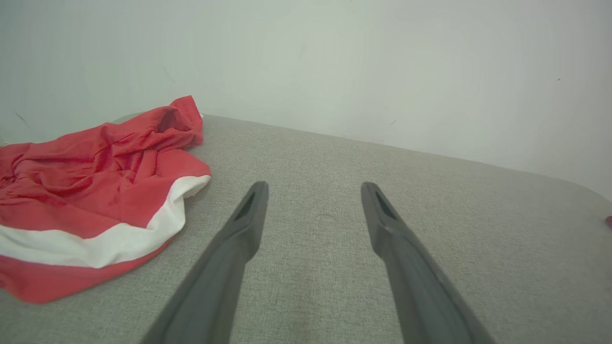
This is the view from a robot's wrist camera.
**i need the depth for the point at (159, 133)
(in centimetres) Roughly is fine.**
~26 cm

**i need the depth for the garment located at (95, 191)
(in centimetres) Roughly is fine.**
~21 cm

**i need the depth for the point at (150, 294)
(in centimetres) Roughly is fine.**
~16 cm

**i need the depth for the point at (125, 170)
(in centimetres) Roughly is fine.**
~24 cm

**i need the depth for the point at (272, 224)
(in centimetres) Roughly is fine.**
~22 cm

**i need the depth for the point at (369, 150)
(in centimetres) Roughly is fine.**
~41 cm

**i need the depth for the point at (471, 150)
(in centimetres) Roughly is fine.**
~65 cm

